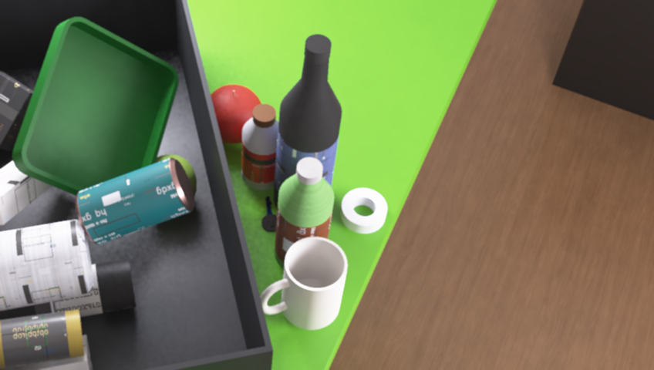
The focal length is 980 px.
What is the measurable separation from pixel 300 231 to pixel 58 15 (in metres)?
0.48

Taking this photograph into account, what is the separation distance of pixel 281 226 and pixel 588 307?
4.255 feet

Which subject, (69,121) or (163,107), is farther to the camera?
(163,107)

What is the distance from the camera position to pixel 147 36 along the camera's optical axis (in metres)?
1.44

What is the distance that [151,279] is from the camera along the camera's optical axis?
1243 mm

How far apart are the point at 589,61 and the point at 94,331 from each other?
5.791 ft

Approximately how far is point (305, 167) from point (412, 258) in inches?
48.44

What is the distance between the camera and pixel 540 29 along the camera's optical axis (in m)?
2.82

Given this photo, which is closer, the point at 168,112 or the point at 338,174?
the point at 168,112

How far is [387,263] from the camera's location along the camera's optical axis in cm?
231.7

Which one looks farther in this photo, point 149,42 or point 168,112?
point 149,42

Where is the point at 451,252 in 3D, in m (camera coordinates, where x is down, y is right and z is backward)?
(0.161, 0.297, -2.350)

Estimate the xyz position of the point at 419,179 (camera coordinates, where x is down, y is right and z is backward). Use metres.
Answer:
(-0.013, 0.233, -2.469)

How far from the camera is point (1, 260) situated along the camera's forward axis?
3.528 ft

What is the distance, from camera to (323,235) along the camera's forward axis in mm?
1213

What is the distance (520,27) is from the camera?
2.82 m

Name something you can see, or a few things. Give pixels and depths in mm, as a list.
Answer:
- can (135, 201): 1101 mm
- mug (313, 272): 1250 mm
- key (269, 218): 1312 mm
- bottle (260, 148): 1268 mm

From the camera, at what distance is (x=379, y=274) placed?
2296 millimetres
